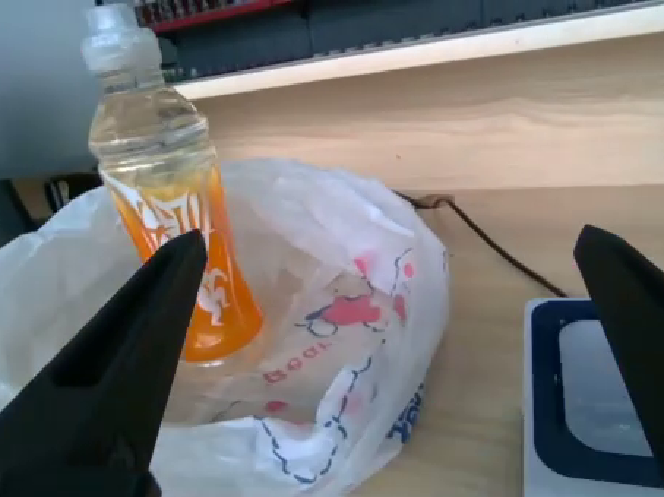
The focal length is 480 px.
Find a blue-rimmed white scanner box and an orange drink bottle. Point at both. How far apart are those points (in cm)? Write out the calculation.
Blue-rimmed white scanner box: at (597, 395), depth: about 17.8 cm
Orange drink bottle: at (171, 219), depth: about 28.4 cm
Difference across the image: about 21.5 cm
Depth difference = 28.4 - 17.8 = 10.6 cm
Straight-line distance = sqrt(difference across the image^2 + depth difference^2) = sqrt(21.5^2 + 10.6^2) = 24.0 cm
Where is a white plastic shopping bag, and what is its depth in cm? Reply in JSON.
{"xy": [331, 351], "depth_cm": 33.4}
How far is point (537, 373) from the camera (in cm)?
19.2
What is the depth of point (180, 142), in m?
0.272
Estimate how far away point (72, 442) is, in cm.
6.4
